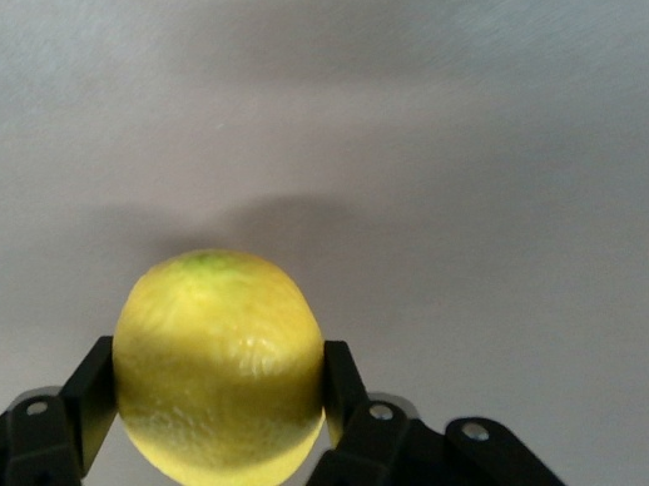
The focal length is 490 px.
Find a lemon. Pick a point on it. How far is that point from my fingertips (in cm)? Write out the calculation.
Where the fingertips would meet: pixel (222, 374), depth ≈ 16.4 cm
Lemon: pixel (217, 342), depth ≈ 13.0 cm
Forward = object depth - fingertip depth = 13.0 - 16.4 = -3.4 cm
Right of the fingertips ≈ 0.1 cm
Down from the fingertips ≈ -2.2 cm
Total distance = sqrt(forward^2 + right^2 + down^2) = sqrt((-3.4)^2 + 0.1^2 + (-2.2)^2) = 4.1 cm
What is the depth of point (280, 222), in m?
0.198
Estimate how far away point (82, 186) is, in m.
0.193
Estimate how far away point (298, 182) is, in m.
0.193
